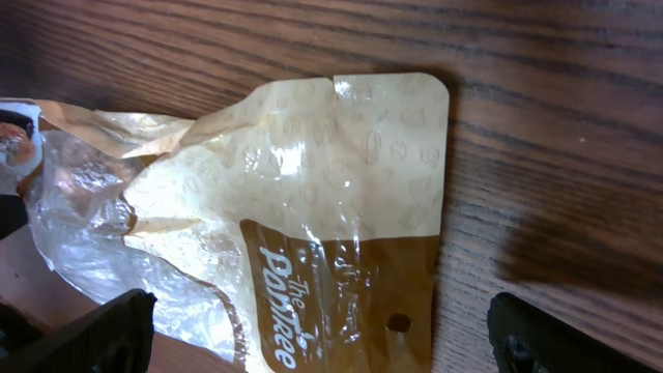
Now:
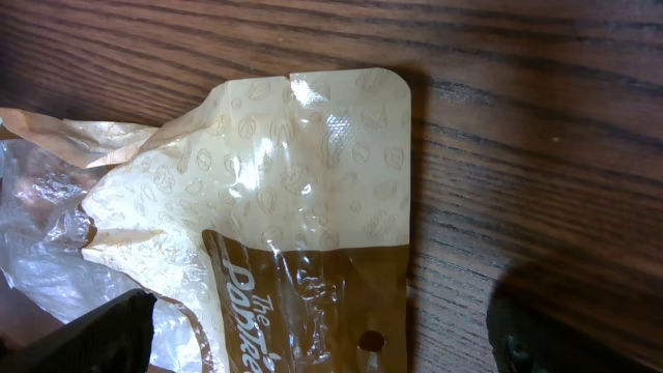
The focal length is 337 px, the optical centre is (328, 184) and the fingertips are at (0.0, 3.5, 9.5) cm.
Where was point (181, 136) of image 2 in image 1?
[225, 132]
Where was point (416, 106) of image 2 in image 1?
[452, 107]
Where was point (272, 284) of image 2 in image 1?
[310, 270]
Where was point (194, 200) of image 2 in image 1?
[237, 192]
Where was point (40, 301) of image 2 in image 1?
[79, 283]
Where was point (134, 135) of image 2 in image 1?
[167, 127]
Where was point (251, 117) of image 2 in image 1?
[296, 116]
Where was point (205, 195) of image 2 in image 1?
[249, 188]
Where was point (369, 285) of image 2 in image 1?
[400, 272]
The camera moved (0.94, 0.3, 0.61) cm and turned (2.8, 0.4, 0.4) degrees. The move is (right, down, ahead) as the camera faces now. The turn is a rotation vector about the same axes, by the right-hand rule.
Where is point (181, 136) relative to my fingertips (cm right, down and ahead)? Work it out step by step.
Same point in image 1: (225, 132)
Lens distortion: small
Without the rotation = (225, 132) rotated by (-2.8, -0.4, -0.4) degrees = (223, 149)
Shift in x = 223 - 181 = 42 px
Pixels from centre = 223 - 328 = -105 px
Depth = (focal length · move right - pixels from centre · move ahead) / shift = (337 · 0.94 - (-105) · 0.61) / 42 = (316.78 - (-64.05)) / 42 = 380.83 / 42 = 9.1 cm
Right of the camera = (x - centre x) · depth / focal length = (181 - 328) · 9.1 / 337 = -4.0 cm
Down from the camera = (y - centre y) · depth / focal length = (136 - 184) · 9.1 / 337 = -1.3 cm
From the fingertips = (right, down, depth) - fingertips = (-4.0, -1.3, 9.1) - (0.0, 3.5, 9.5) = (-4.0, -4.8, -0.4) cm
Between the fingers? no
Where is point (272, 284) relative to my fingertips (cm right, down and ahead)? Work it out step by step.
Same point in image 1: (310, 270)
Lens distortion: small
Without the rotation = (310, 270) rotated by (-2.8, -0.4, -0.4) degrees = (308, 288)
Shift in x = 308 - 272 = 36 px
Pixels from centre = 308 - 328 = -20 px
Depth = (focal length · move right - pixels from centre · move ahead) / shift = (337 · 0.94 - (-20) · 0.61) / 36 = (316.78 - (-12.2)) / 36 = 328.98 / 36 = 9.1 cm
Right of the camera = (x - centre x) · depth / focal length = (272 - 328) · 9.1 / 337 = -1.5 cm
Down from the camera = (y - centre y) · depth / focal length = (284 - 184) · 9.1 / 337 = 2.7 cm
From the fingertips = (right, down, depth) - fingertips = (-1.5, 2.7, 9.1) - (0.0, 3.5, 9.5) = (-1.5, -0.8, -0.4) cm
Between the fingers? yes
